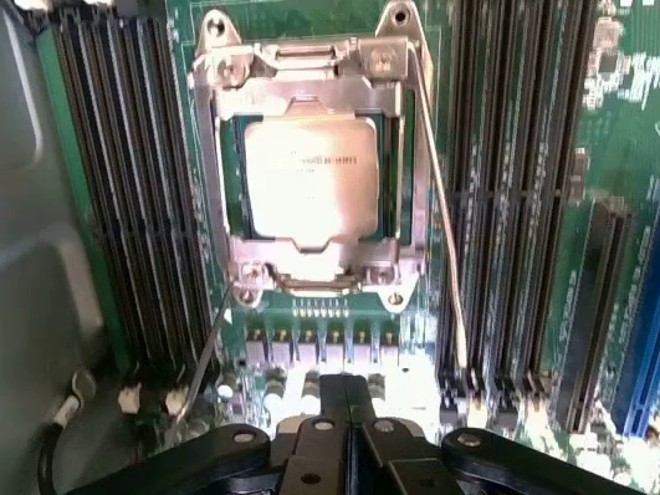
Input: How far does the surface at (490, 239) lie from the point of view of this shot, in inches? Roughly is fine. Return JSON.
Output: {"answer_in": 7}
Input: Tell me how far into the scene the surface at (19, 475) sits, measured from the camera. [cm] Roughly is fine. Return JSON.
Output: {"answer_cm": 16}
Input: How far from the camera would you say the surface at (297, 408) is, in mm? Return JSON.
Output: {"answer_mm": 208}
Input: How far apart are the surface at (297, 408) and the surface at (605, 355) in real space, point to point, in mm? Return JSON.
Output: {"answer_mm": 122}
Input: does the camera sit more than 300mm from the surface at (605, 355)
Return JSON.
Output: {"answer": false}
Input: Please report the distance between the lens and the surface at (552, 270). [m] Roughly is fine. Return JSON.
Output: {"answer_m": 0.17}
